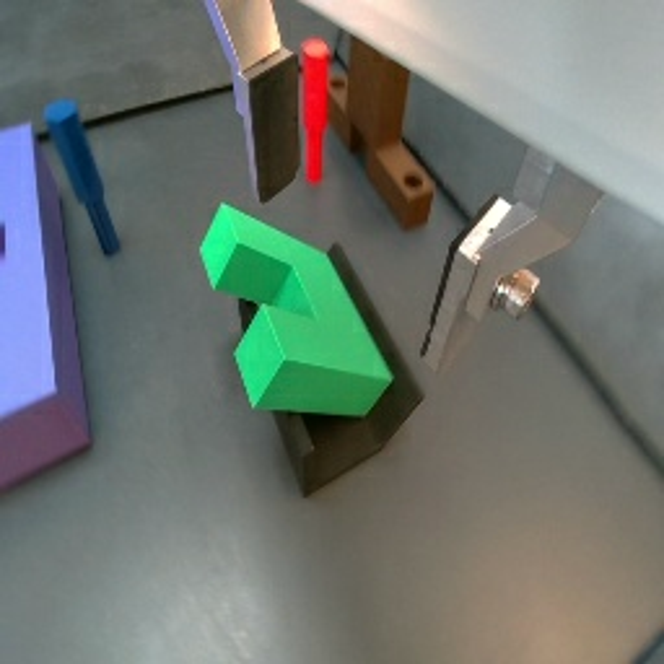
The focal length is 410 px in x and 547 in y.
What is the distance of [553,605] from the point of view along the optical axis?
24.0 cm

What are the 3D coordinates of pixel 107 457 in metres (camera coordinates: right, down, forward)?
(-0.145, 0.062, 0.271)

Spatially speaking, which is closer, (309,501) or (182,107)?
(309,501)

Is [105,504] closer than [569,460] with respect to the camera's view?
Yes

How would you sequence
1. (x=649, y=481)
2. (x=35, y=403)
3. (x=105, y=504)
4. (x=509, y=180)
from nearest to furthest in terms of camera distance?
(x=35, y=403) → (x=105, y=504) → (x=649, y=481) → (x=509, y=180)

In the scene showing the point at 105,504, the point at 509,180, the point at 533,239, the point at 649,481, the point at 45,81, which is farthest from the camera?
the point at 45,81

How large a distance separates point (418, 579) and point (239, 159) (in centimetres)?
34.8

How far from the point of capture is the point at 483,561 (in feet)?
0.820

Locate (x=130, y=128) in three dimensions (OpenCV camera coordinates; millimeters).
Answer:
(-217, -174, 453)

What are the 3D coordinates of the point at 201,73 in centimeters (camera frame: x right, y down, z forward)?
(-14.6, -23.2, 47.8)

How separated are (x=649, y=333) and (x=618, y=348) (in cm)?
2.0

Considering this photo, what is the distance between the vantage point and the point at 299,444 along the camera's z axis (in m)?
0.230

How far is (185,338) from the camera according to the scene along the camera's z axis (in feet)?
1.049

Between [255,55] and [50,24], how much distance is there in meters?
0.418

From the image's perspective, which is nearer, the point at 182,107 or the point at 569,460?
the point at 569,460

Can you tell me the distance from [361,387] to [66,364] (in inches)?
7.59

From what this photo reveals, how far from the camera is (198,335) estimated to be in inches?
12.67

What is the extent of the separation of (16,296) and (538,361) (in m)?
0.379

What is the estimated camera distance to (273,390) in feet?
0.694

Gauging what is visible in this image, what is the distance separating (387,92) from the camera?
366 mm

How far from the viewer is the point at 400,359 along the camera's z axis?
0.274 m

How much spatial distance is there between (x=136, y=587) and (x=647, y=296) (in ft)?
1.243

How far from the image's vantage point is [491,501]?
26.8 centimetres
